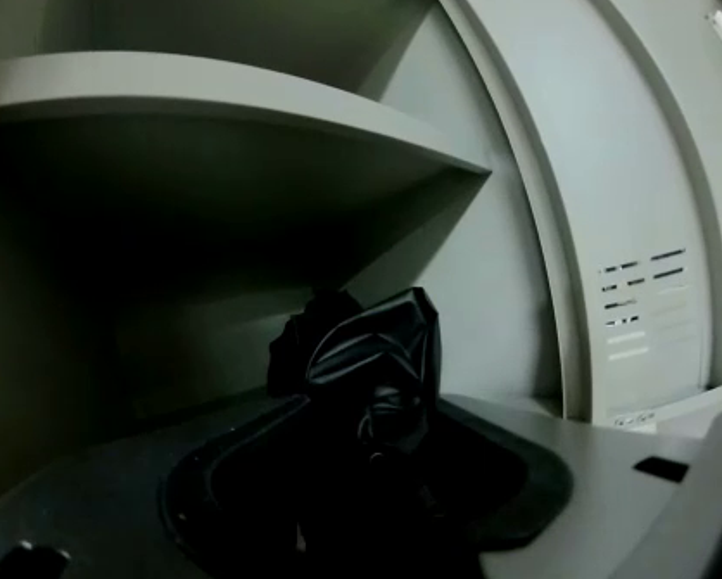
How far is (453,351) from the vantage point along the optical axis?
0.758 feet

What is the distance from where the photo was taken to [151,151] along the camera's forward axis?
9.0cm

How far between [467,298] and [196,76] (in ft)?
0.75

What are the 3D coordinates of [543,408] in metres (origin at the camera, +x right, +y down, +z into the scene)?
(0.125, 0.084, 0.151)

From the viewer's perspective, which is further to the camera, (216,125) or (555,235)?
(555,235)

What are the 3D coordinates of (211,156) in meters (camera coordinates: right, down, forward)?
(-0.082, -0.072, 0.121)

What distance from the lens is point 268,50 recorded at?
0.22m

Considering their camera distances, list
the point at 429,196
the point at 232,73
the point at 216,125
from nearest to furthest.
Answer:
1. the point at 232,73
2. the point at 216,125
3. the point at 429,196

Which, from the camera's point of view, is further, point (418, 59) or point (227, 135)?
point (418, 59)

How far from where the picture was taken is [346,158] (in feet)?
0.49

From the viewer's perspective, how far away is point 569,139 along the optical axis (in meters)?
0.12

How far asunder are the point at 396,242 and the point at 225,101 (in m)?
0.21

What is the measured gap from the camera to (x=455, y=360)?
0.23 meters

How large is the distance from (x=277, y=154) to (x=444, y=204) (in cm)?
15.2

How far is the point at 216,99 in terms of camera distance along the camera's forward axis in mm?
72

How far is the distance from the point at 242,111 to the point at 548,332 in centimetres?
22.4

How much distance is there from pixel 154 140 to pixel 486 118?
8.97 inches

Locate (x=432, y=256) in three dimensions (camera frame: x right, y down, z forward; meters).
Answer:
(0.068, -0.031, 0.239)

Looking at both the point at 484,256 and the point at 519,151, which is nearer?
the point at 519,151

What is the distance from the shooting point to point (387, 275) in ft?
0.93

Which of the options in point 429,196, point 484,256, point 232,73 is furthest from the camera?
point 429,196

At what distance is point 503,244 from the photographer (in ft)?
0.61

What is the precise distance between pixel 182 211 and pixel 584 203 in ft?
0.83
